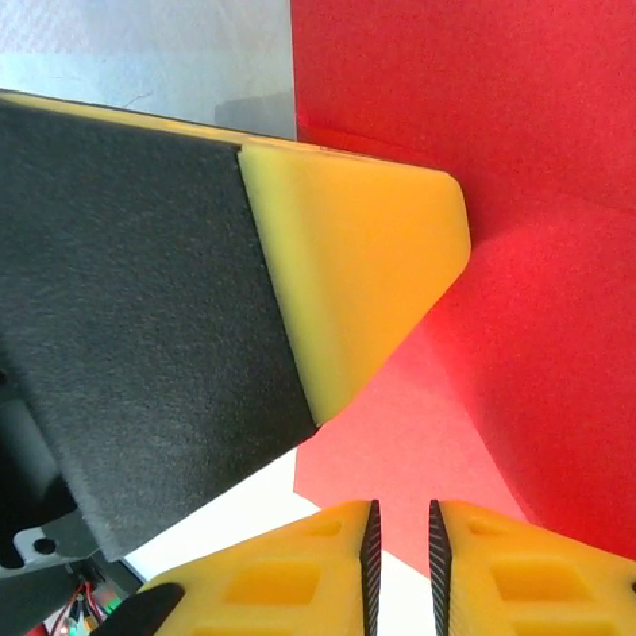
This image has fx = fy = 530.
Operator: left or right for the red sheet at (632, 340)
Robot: right
